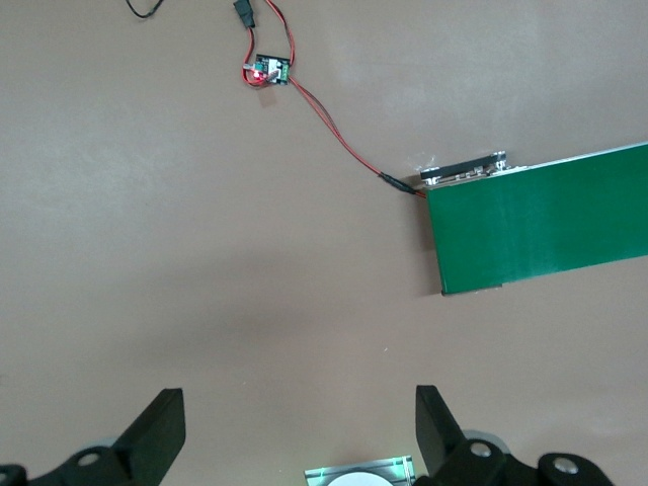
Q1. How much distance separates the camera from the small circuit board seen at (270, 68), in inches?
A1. 22 inches

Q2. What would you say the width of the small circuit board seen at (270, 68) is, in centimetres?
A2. 5 centimetres

